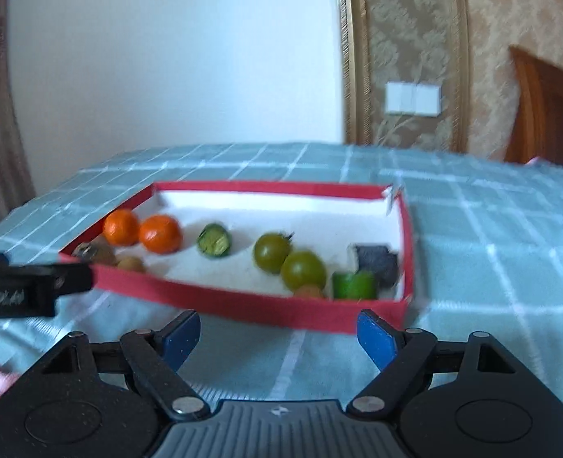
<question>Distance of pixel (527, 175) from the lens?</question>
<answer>486 millimeters.</answer>
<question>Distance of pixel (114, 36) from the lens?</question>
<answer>757 millimeters.</answer>
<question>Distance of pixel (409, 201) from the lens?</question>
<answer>381 millimeters.</answer>
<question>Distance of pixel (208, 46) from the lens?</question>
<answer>797 millimeters.</answer>
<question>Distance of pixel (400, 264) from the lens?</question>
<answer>238 millimeters.</answer>
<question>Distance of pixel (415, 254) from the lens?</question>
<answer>276 millimeters.</answer>
